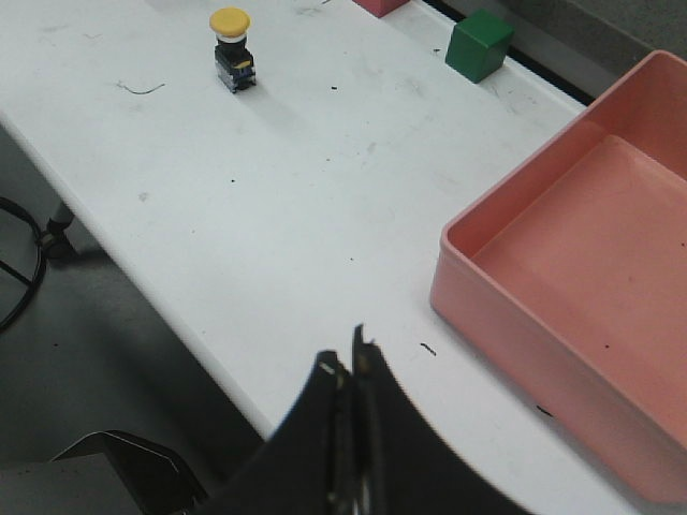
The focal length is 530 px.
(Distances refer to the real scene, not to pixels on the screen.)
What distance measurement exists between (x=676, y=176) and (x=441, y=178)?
0.23 m

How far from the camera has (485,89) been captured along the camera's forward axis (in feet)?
1.94

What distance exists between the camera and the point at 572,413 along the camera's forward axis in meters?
0.37

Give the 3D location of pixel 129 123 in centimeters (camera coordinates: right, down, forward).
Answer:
(-21.0, -12.1, 52.9)

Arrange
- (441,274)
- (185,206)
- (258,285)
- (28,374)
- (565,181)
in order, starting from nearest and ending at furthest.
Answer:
(441,274) → (258,285) → (185,206) → (565,181) → (28,374)

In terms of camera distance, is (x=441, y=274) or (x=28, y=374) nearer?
(x=441, y=274)

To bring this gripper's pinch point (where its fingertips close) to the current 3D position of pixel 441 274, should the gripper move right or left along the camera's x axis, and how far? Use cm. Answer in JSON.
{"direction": "right", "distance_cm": 7.2}

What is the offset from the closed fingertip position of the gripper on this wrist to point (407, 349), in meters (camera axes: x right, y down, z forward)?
(0.051, 0.052, 0.310)

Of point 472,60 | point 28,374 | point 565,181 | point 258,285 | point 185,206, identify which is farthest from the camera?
point 28,374

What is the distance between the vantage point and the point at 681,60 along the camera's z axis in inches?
18.51

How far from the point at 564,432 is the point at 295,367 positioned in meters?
0.21

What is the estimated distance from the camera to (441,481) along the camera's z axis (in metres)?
0.07

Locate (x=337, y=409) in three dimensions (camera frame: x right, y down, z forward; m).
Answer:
(0.000, 0.027, 0.088)

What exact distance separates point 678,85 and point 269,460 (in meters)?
0.54

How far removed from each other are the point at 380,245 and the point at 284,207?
0.313 ft

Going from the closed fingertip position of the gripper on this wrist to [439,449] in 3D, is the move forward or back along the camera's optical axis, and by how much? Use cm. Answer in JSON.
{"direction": "back", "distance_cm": 4.2}

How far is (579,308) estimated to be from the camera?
450 mm

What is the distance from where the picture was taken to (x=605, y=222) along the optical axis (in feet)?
1.63

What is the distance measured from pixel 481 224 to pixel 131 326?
1027mm

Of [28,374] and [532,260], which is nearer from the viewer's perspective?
[532,260]

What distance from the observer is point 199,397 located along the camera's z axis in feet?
3.81

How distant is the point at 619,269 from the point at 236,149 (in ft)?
1.22

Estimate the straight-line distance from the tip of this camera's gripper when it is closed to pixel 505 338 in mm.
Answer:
287

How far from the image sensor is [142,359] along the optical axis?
1.20 meters

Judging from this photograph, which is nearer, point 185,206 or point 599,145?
point 185,206

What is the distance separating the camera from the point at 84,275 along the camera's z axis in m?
1.30

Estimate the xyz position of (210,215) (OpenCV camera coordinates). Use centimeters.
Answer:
(-11.7, -2.7, 48.0)
